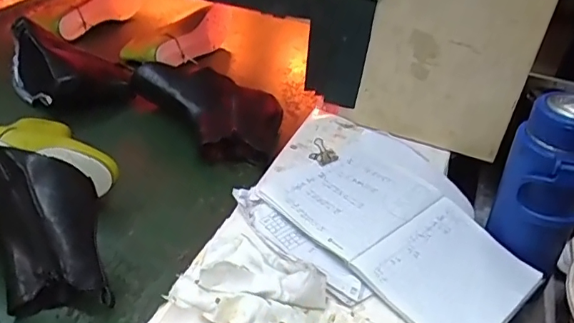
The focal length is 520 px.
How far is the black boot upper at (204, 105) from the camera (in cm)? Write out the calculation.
Edges: (130, 79), (277, 144)
True size ≈ 25.9 cm
Size in pixels = √((277 − 130)² + (144 − 79)²) = 161 px
Distance = focal length × true size / size in pixels = 520 × 25.9 / 161 = 83.7 cm
